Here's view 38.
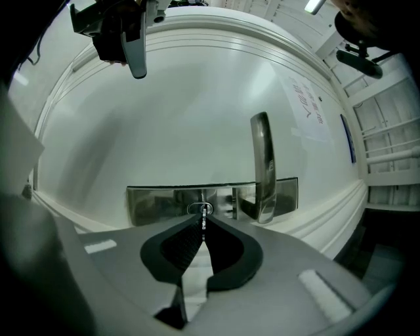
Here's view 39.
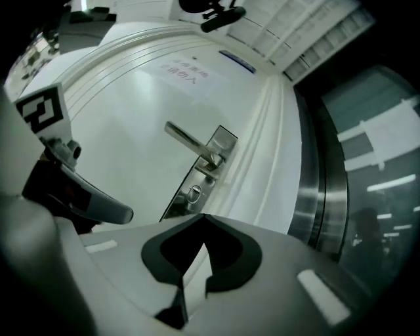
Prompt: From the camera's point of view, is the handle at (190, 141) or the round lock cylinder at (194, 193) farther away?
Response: the round lock cylinder

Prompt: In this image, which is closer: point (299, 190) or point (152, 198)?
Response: point (152, 198)

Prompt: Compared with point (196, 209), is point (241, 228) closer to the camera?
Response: yes

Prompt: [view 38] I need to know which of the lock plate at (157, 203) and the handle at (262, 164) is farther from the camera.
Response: the lock plate

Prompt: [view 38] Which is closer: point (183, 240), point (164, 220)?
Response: point (183, 240)

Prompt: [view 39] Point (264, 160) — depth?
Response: roughly 26 centimetres

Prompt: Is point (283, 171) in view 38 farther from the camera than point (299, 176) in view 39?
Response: no

